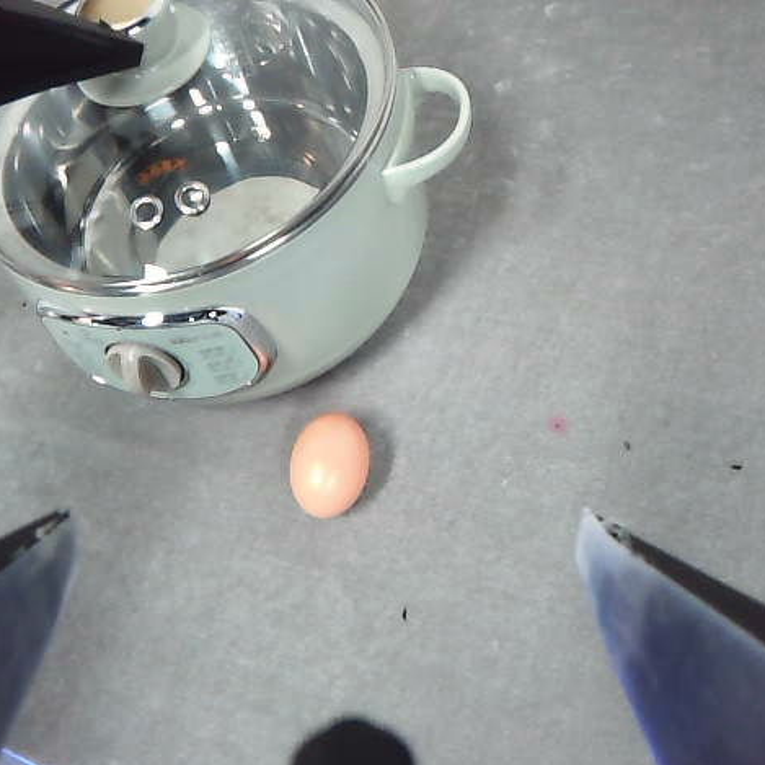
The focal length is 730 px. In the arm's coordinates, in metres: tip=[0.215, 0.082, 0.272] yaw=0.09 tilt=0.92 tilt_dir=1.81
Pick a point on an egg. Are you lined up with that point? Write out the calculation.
Egg: pixel (331, 464)
Where the gripper would land if it went straight down: (435, 715)
Offset right in the picture ≈ -0.045 m
Offset up in the picture ≈ 0.115 m
Picture right, in the arm's axes = (cos(yaw), sin(yaw)) = (cos(0.09), sin(0.09)) = (0.996, 0.090)
Picture up, in the arm's axes = (-sin(yaw), cos(yaw)) = (-0.090, 0.996)
Move = offset right · picture right + offset up · picture up = -0.045 · (0.996, 0.090) + 0.115 · (-0.090, 0.996) = (-0.055, 0.110) m
Goal = tip + move = (0.215, 0.082) + (-0.055, 0.110) = (0.160, 0.192) m
Length of the move = √((-0.055)² + 0.110²) = 0.123 m
Lined up (within 0.02 m)? 0.123 ≥ 0.02, so no
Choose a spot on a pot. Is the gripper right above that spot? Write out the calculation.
Pot: pixel (331, 296)
Where the gripper would land if it went straight down: (435, 715)
Offset right in the picture ≈ -0.037 m
Offset up in the picture ≈ 0.187 m
Picture right, in the arm's axes = (cos(yaw), sin(yaw)) = (cos(0.09), sin(0.09)) = (0.996, 0.090)
Picture up, in the arm's axes = (-sin(yaw), cos(yaw)) = (-0.090, 0.996)
Move = offset right · picture right + offset up · picture up = -0.037 · (0.996, 0.090) + 0.187 · (-0.090, 0.996) = (-0.054, 0.183) m
Goal = tip + move = (0.215, 0.082) + (-0.054, 0.183) = (0.161, 0.265) m
Length of the move = √((-0.054)² + 0.183²) = 0.191 m
Lined up (within 0.02 m)? 0.191 ≥ 0.02, so no
